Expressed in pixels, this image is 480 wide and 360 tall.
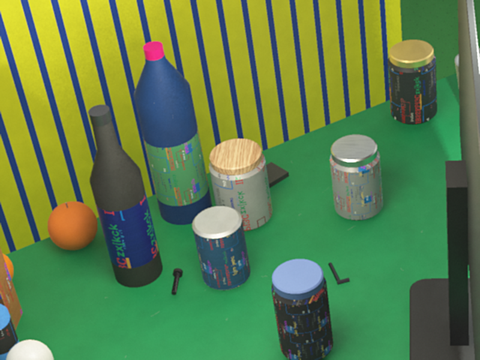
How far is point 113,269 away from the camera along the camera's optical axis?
1.664 meters

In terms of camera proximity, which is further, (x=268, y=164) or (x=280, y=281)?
(x=268, y=164)

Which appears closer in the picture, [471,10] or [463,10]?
[471,10]

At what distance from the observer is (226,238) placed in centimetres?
156.4

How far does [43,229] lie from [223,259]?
0.712m

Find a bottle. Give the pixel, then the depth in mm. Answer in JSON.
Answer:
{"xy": [171, 139], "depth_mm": 1666}

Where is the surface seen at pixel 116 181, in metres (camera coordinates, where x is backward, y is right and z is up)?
(-1.545, -0.177, -0.003)

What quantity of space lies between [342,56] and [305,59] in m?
0.092

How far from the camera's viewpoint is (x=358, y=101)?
2407mm

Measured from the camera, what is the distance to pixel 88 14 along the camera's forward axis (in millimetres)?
1999

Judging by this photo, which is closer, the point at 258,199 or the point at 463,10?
the point at 463,10

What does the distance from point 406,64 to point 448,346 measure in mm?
564

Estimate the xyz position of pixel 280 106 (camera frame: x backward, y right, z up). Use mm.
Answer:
(-2313, 86, 157)

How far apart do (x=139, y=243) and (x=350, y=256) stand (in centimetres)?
32.2

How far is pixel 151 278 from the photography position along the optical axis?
1658 mm

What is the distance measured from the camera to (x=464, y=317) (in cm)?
142.8

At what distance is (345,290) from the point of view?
5.220ft

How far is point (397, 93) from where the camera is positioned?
187.8 centimetres
